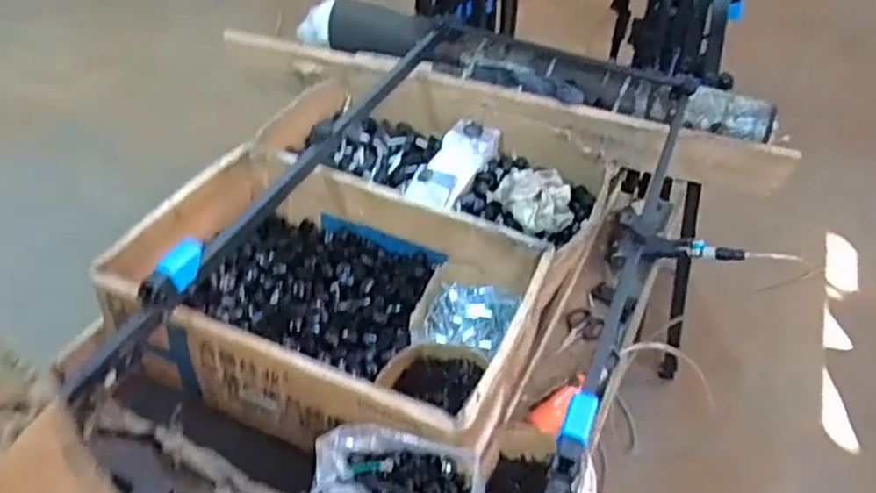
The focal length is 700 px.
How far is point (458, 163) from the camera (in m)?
1.23
